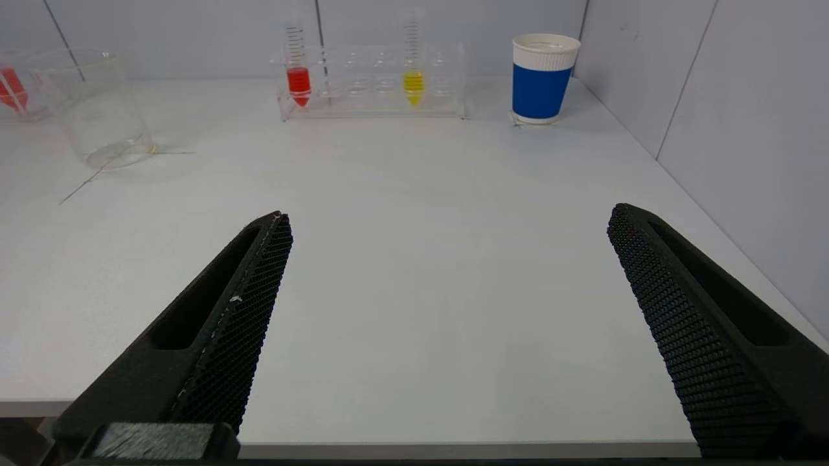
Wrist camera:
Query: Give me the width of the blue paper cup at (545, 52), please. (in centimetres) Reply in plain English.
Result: Width-wise, the blue paper cup at (545, 52) comes in at 6.3 cm.
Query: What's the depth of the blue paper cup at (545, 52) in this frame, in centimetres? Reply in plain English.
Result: The blue paper cup at (545, 52) appears at a camera distance of 45.7 cm.
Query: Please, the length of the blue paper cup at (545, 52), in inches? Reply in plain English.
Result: A ruler laid along the blue paper cup at (545, 52) would read about 4.4 in.
